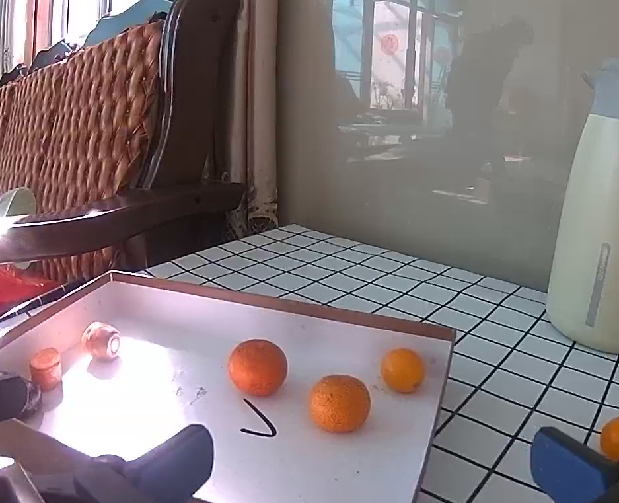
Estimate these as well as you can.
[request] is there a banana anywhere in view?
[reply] No, no banana visible.
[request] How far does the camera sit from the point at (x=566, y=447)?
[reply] 0.100 metres
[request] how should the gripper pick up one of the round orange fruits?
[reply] Close slowly around its sides with light force so it doesn't get squashed or roll away.
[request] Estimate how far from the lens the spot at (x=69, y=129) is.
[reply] 0.935 metres
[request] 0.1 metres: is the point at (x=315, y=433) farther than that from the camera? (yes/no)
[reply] yes
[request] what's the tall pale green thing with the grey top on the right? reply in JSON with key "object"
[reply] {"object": "thermos jug"}
